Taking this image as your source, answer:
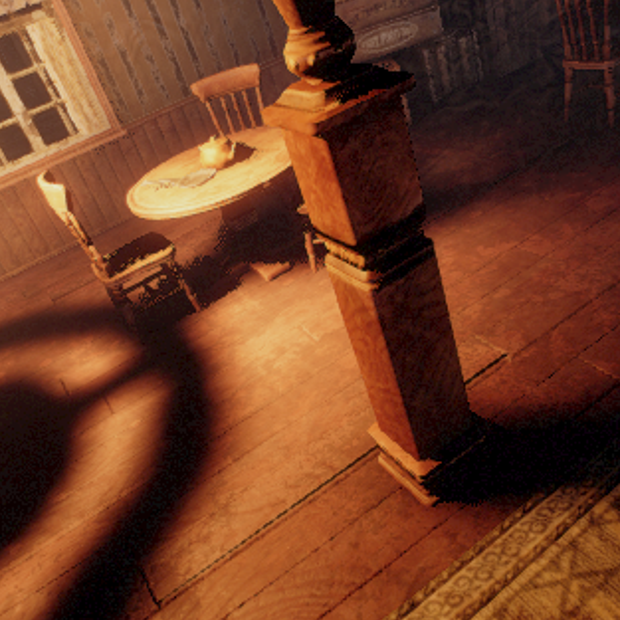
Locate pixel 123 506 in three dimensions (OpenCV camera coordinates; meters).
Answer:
(-0.92, 0.97, 3.15)

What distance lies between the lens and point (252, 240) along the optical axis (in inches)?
187

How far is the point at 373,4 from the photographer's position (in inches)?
245

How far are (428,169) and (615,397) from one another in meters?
3.10

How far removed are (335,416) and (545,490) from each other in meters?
1.10

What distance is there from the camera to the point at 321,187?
1996mm

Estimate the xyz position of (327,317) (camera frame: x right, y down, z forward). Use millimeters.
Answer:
(115, 50, 3993)

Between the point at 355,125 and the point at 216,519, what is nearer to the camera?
the point at 355,125

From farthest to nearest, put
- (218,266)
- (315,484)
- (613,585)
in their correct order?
(218,266)
(315,484)
(613,585)

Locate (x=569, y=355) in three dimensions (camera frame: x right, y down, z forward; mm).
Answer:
(1267, 222, 3079)

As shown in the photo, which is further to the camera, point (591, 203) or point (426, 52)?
point (426, 52)

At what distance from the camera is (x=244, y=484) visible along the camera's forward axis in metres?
3.02

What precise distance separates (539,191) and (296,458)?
2758 mm

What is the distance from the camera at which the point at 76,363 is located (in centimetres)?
447

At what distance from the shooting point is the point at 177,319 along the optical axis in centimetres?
456

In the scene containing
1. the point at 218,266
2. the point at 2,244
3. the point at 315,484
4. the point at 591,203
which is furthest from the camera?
the point at 2,244

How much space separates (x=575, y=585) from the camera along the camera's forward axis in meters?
2.13

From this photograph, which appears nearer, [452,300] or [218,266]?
[452,300]

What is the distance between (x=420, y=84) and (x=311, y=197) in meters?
5.15

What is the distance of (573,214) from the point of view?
13.5 ft

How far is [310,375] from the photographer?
140 inches

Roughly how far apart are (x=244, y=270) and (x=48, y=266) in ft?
8.19

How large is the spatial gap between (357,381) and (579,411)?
1.12 m
